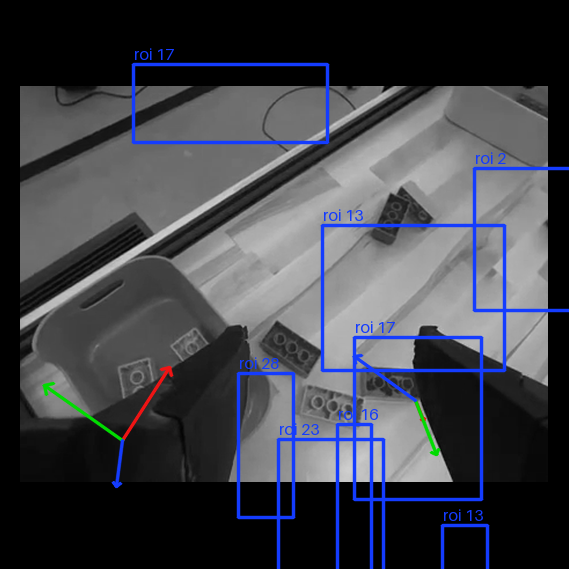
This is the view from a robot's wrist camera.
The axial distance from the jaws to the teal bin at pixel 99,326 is 25.9 centimetres.
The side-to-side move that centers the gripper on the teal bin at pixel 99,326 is 22.4 centimetres to the left.
